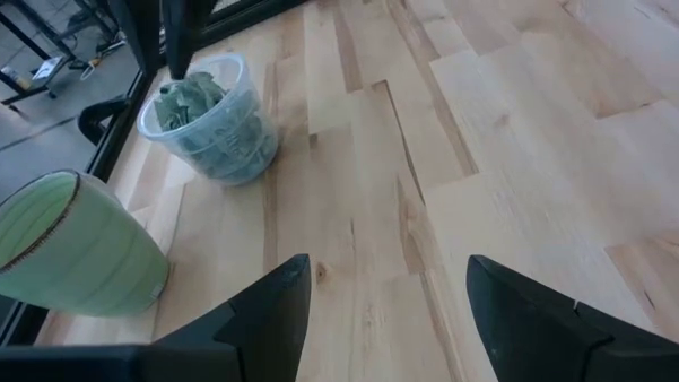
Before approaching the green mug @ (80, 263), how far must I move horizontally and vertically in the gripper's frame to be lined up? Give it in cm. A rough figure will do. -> left 19 centimeters / down 6 centimeters
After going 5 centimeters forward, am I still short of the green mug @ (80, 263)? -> yes
